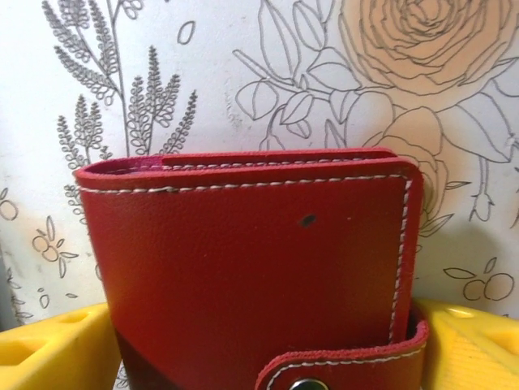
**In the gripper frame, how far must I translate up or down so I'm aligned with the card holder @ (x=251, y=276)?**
Up by 0.029 metres

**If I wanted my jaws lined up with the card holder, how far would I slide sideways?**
Left by 0.003 metres

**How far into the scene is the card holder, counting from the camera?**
Approx. 0.064 metres

